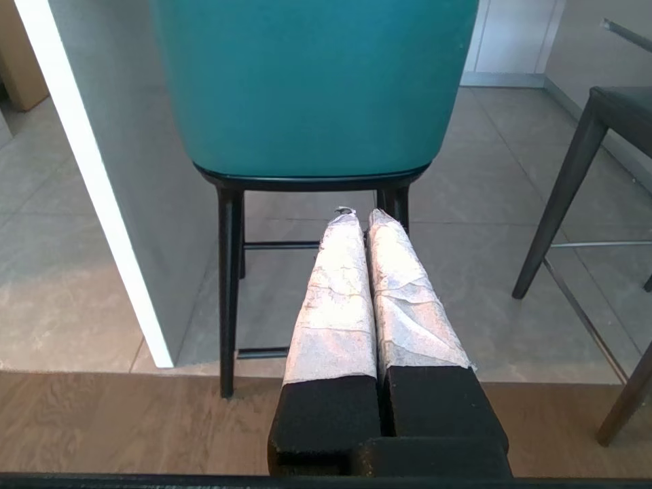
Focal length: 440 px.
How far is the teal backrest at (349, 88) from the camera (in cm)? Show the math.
True size ≈ 36.3 cm
Opposite edges: (169, 88), (456, 88)
Size in the image = 456 − 169 = 287 px
Distance from the camera = focal length × true size / size in the image = 440 × 36.3 / 287 = 55.7 cm
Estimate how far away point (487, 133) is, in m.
2.009
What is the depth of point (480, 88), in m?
2.414
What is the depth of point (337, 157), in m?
0.600
